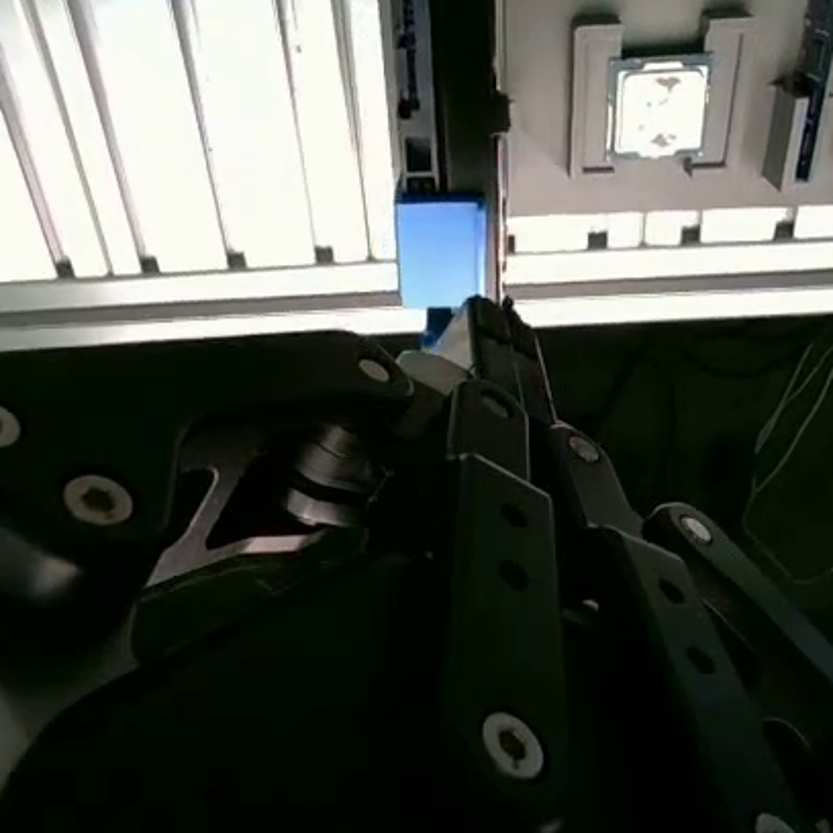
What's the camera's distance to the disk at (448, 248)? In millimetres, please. Approximately 186 millimetres
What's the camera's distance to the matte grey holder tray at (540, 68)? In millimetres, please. Approximately 304 millimetres
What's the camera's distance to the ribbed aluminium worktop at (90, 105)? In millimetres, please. Approximately 324 millimetres
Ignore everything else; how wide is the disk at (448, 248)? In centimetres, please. Approximately 2.0 centimetres
